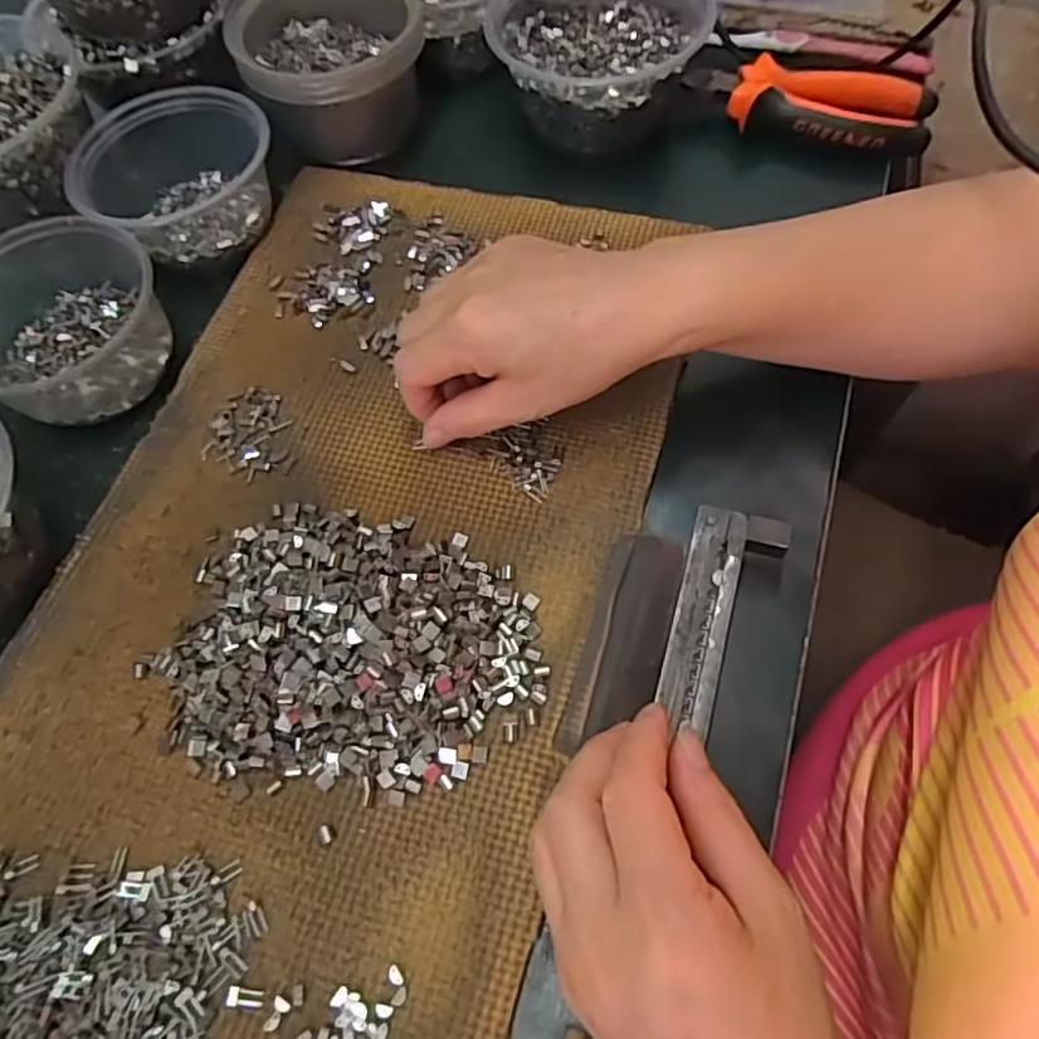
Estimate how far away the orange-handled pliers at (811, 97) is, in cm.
44.8
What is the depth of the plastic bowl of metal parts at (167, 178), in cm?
42.6
